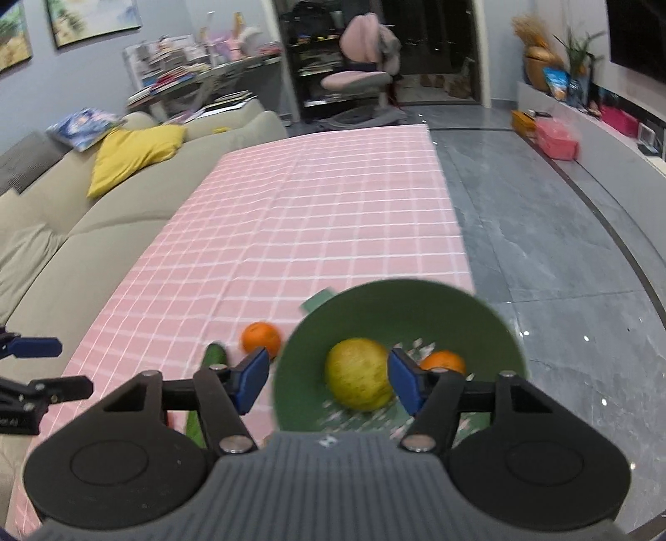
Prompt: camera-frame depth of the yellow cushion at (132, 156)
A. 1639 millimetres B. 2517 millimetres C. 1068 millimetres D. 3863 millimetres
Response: C

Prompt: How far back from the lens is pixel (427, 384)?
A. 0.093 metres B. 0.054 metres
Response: A

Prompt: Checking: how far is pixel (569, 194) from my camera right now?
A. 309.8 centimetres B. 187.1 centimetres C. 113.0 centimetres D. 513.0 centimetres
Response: C

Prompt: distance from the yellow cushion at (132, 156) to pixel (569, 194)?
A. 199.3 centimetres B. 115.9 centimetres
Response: A

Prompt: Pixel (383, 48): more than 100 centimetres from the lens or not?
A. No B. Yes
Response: B

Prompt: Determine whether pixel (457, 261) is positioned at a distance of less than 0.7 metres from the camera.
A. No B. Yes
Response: B

